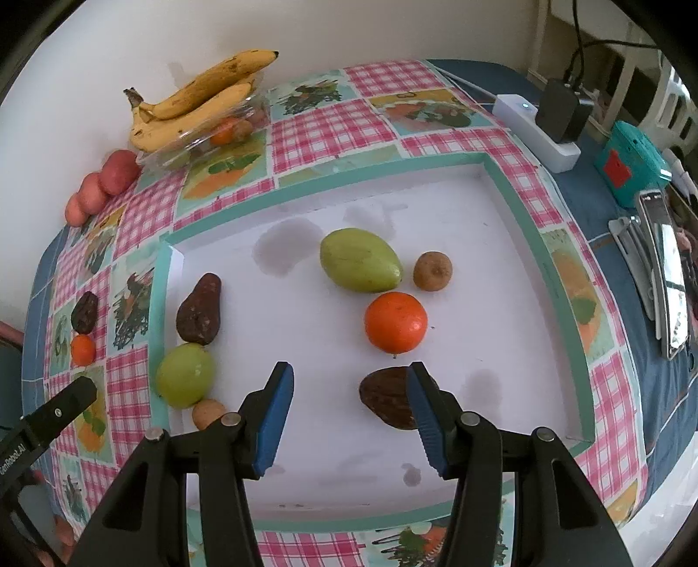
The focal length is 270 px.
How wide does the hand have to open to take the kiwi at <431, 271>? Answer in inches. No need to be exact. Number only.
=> 1
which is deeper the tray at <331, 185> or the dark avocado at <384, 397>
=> tray
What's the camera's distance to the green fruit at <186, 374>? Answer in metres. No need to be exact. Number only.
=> 0.15
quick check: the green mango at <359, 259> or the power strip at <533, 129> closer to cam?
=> green mango
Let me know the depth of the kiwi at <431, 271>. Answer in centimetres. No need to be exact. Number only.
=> 16
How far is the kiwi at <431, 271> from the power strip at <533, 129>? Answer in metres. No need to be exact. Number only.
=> 0.22
